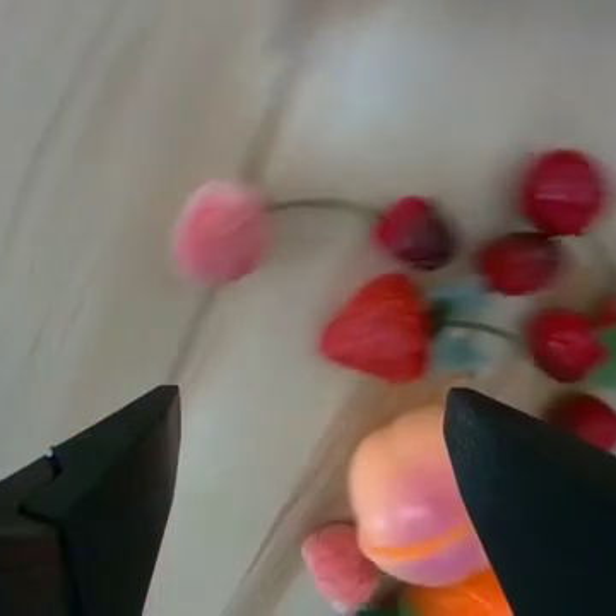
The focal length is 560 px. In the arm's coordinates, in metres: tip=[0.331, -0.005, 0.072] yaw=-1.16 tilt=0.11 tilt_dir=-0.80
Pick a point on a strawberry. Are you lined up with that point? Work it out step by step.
Strawberry: at (375, 339)
Where the gripper would land: (274, 303)
Error right in the picture ≈ 0.029 m
Error up in the picture ≈ -0.007 m
Picture right, in the arm's axes = (cos(yaw), sin(yaw)) = (cos(-1.16), sin(-1.16)) = (0.399, -0.917)
Picture up, in the arm's axes = (-sin(yaw), cos(yaw)) = (0.917, 0.399)
Move = error right × picture right + error up × picture up = 0.029 × (0.399, -0.917) + (-0.007) × (0.917, 0.399) = (0.005, -0.029) m
Target = tip + move = (0.331, -0.005) + (0.005, -0.029) = (0.336, -0.034) m
Distance to move = √(0.005² + (-0.029)²) = 0.029 m
Lined up (within 0.02 m)? 0.029 ≥ 0.02, so no
